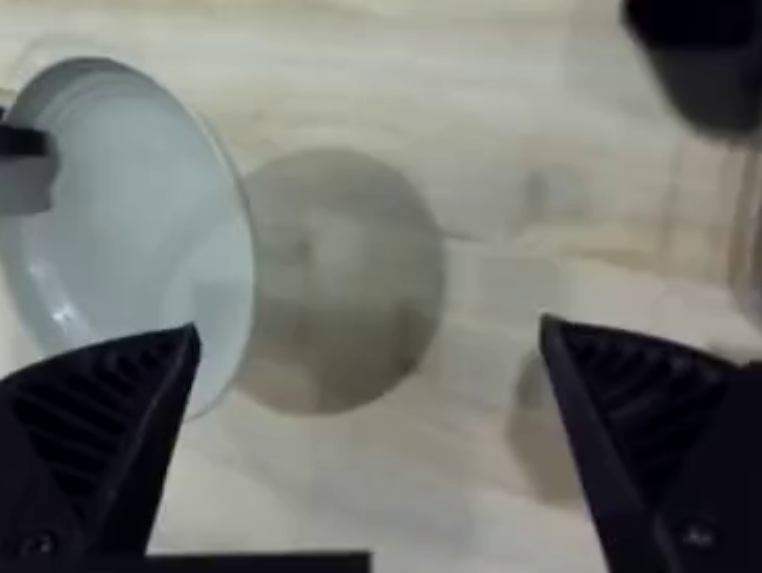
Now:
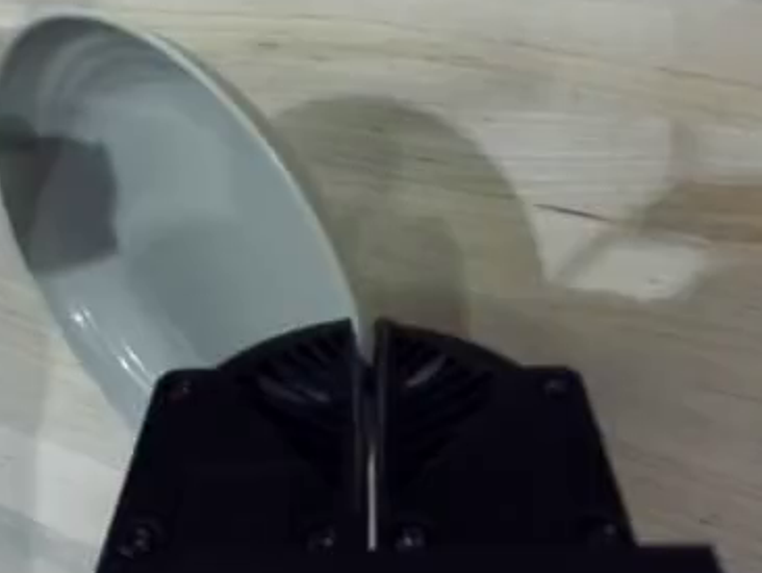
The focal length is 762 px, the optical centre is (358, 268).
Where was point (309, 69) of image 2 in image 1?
[286, 133]
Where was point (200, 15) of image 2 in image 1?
[215, 93]
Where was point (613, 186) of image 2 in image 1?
[487, 219]
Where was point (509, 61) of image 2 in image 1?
[422, 130]
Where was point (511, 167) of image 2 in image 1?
[419, 204]
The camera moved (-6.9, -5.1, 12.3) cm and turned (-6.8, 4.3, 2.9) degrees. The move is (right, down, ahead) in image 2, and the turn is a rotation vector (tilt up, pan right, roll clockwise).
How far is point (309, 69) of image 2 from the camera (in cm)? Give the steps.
In image 1: (286, 133)
Lens distortion: small
Corrected for the turn = (286, 133) rotated by (6.8, -4.3, -2.9) degrees = (215, 41)
Shift in x = 215 - 309 = -94 px
Pixels from centre = 215 - 358 = -143 px
Depth = (focal length · move right - pixels from centre · move ahead) / shift = (762 · (-6.9) - (-143) · 12.3) / (-94) = (-5257.8 - (-1758.9)) / (-94) = -3498.9 / (-94) = 37.2 cm
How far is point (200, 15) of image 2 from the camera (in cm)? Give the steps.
In image 1: (215, 93)
Lens distortion: small
Corrected for the turn = (215, 93) rotated by (6.8, -4.3, -2.9) degrees = (137, 0)
Shift in x = 137 - 200 = -63 px
Pixels from centre = 137 - 358 = -221 px
Depth = (focal length · move right - pixels from centre · move ahead) / shift = (762 · (-6.9) - (-221) · 12.3) / (-63) = (-5257.8 - (-2718.3)) / (-63) = -2539.5 / (-63) = 40.3 cm
